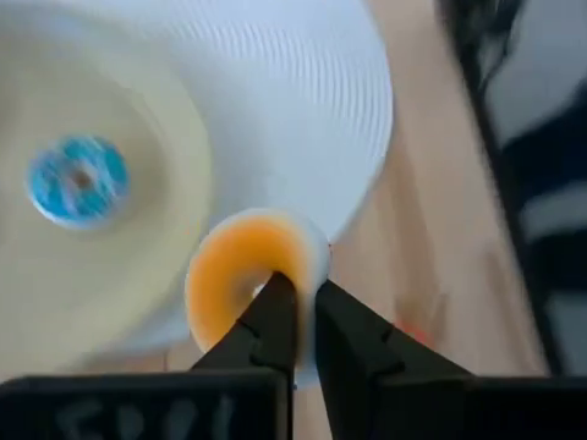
**Question:** I'd like the distance from the camera to the mini orange donut located at (x=242, y=280).
**Answer:** Approximately 10.9 cm.

**Question:** The mini orange donut located at (x=242, y=280) is how far from the spot at pixel (x=29, y=131)?
**Answer:** Approximately 17.3 cm.

**Question:** So which is further, the spot at pixel (x=543, y=238) or the spot at pixel (x=197, y=71)?
**Answer:** The spot at pixel (x=543, y=238).

**Question:** I want to know how far the spot at pixel (x=389, y=198) is from the camera.
**Answer:** Approximately 26.5 cm.

